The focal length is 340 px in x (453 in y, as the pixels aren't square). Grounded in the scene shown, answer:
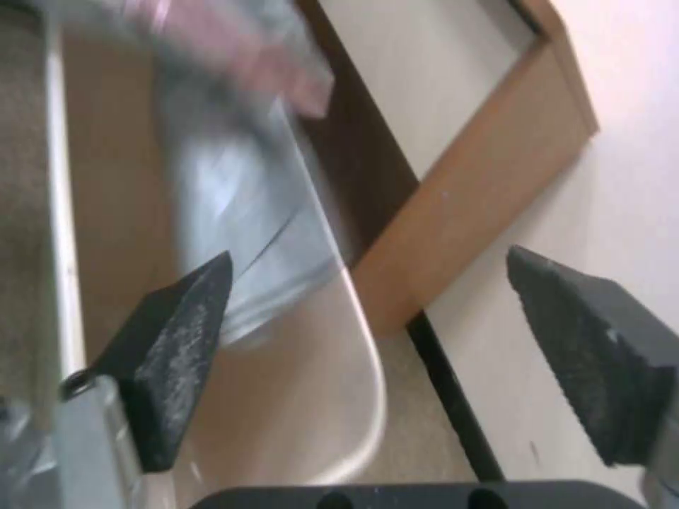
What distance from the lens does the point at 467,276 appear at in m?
0.678

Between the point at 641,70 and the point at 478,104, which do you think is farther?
the point at 641,70

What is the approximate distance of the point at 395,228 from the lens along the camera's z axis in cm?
41.4

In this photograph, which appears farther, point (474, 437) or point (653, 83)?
point (474, 437)

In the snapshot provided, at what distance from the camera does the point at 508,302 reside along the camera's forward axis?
625 mm

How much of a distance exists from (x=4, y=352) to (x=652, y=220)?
2.635ft

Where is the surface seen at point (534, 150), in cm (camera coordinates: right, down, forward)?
(25.7, -10.2, 44.9)

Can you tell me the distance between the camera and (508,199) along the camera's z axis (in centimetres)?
52.7

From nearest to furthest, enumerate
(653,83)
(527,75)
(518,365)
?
(527,75) < (653,83) < (518,365)

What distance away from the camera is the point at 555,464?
576mm

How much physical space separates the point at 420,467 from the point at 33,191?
63.3 centimetres

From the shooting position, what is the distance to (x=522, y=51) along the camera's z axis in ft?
1.028

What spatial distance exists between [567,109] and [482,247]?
256 millimetres

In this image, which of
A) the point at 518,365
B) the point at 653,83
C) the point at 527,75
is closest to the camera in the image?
the point at 527,75

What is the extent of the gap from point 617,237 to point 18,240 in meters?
0.797

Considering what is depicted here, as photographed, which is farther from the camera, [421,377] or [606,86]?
[421,377]

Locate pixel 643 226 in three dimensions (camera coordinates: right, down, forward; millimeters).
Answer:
(448, -30, 498)

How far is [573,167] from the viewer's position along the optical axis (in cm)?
55.6

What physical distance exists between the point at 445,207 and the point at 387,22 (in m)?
0.184

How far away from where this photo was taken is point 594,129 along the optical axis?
1.674 feet

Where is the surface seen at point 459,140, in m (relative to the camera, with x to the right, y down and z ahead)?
(0.125, -0.089, 0.356)

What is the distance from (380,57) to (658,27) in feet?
1.365

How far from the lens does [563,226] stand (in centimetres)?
56.6
